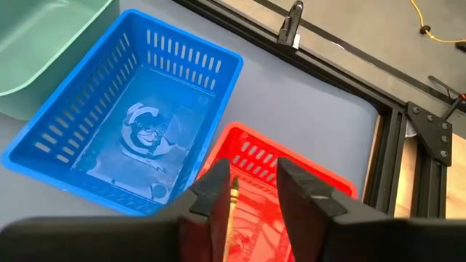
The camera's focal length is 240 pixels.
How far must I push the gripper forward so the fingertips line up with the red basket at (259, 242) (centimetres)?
~6.1 centimetres

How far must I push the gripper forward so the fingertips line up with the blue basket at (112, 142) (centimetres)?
~9.7 centimetres

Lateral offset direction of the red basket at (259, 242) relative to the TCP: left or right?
right

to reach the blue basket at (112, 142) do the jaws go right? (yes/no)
no

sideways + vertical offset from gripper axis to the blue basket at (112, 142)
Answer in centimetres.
left by 11.8 centimetres / down by 2.8 centimetres

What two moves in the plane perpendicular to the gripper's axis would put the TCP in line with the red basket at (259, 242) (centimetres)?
right by 1.3 centimetres / down by 10.6 centimetres

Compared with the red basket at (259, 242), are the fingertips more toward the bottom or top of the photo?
top

